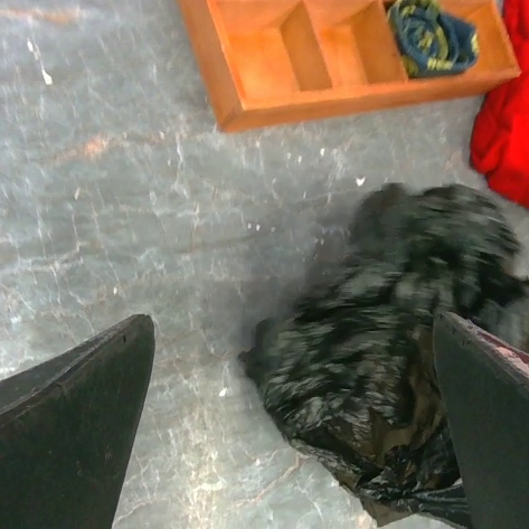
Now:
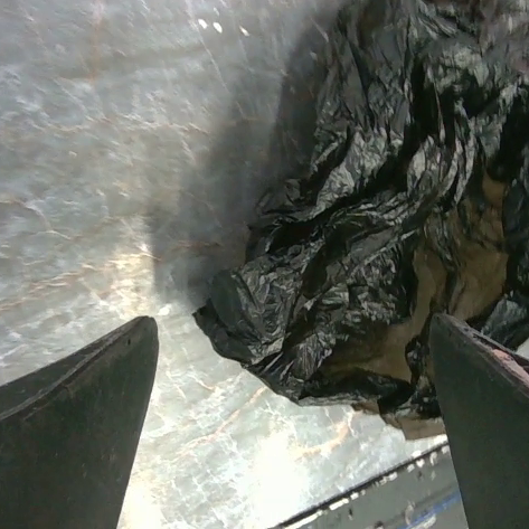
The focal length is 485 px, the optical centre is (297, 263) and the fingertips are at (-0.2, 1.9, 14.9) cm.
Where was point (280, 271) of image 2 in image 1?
[298, 333]
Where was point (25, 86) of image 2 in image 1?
[158, 257]
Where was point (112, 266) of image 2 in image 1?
[192, 358]
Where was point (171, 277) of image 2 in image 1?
[228, 370]
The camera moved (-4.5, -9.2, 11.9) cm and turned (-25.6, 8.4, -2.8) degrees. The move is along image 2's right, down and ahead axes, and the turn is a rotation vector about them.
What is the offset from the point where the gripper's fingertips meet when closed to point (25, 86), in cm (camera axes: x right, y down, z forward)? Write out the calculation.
Match in image 1: (158, 257)
Lens distortion: small
Without the rotation = (158, 257) rotated by (25.6, -8.4, 2.8) degrees = (59, 4)
Disparity in y = 4 - 86 = -82 px
Pixels from centre = 4 - 263 = -259 px
Depth = (focal length × move down - pixels from centre × move ahead) / disparity = (485 × (-9.2) - (-259) × 11.9) / (-82) = (-4462 - (-3082.1)) / (-82) = -1379.9 / (-82) = 16.8 cm
Right of the camera = (x - centre x) × depth / focal length = (25 - 297) × 16.8 / 485 = -9.4 cm
Down from the camera = (y - centre y) × depth / focal length = (86 - 263) × 16.8 / 485 = -6.1 cm
From the fingertips = (right, down, depth) - fingertips = (-9.4, -6.1, 16.8) - (-0.2, 1.9, 14.9) = (-9.2, -8.0, 1.9) cm
Between the fingers? no
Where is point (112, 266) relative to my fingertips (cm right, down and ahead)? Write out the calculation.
Match in image 1: (192, 358)
Lens distortion: small
Without the rotation = (192, 358) rotated by (25.6, -8.4, 2.8) degrees = (112, 129)
Disparity in y = 129 - 266 = -137 px
Pixels from centre = 129 - 263 = -134 px
Depth = (focal length × move down - pixels from centre × move ahead) / disparity = (485 × (-9.2) - (-134) × 11.9) / (-137) = (-4462 - (-1594.6)) / (-137) = -2867.4 / (-137) = 20.9 cm
Right of the camera = (x - centre x) × depth / focal length = (112 - 297) × 20.9 / 485 = -8.0 cm
Down from the camera = (y - centre y) × depth / focal length = (266 - 263) × 20.9 / 485 = 0.1 cm
From the fingertips = (right, down, depth) - fingertips = (-8.0, 0.1, 20.9) - (-0.2, 1.9, 14.9) = (-7.8, -1.8, 6.0) cm
Between the fingers? no
